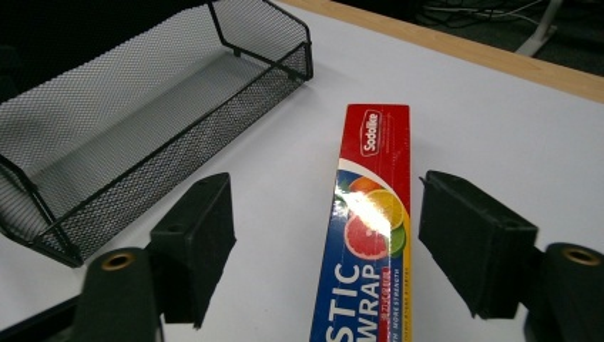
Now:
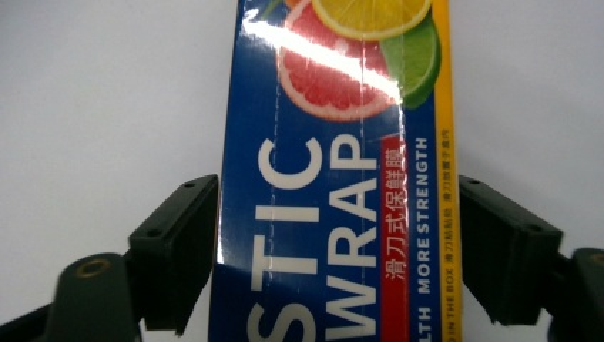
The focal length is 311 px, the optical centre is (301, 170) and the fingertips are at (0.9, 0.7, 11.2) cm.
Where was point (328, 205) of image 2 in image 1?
[360, 290]
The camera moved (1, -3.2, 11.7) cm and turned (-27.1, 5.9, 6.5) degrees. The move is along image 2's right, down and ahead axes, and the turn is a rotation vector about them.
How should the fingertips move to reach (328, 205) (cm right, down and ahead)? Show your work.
Match in image 1: (360, 290)
Lens distortion: small
Without the rotation = (360, 290) rotated by (27.1, -5.9, -6.5) degrees = (329, 132)
Parallax in y = 132 − 205 = -73 px
Pixels from centre = 132 − 170 = -38 px
Depth = (focal length × move down − pixels from centre × move ahead) ÷ parallax = (311 × (-3.2) − (-38) × 11.7) ÷ (-73) = (-995.2 − (-444.6)) ÷ (-73) = -550.6 ÷ (-73) = 7.5 cm
Right of the camera = (x − centre x) × depth ÷ focal length = (328 − 301) × 7.5 ÷ 311 = 0.7 cm
Down from the camera = (y − centre y) × depth ÷ focal length = (205 − 170) × 7.5 ÷ 311 = 0.8 cm
From the fingertips = (right, down, depth) − fingertips = (0.7, 0.8, 7.5) − (0.9, 0.7, 11.2) = (-0.2, 0.1, -3.7) cm
Between the fingers? maybe
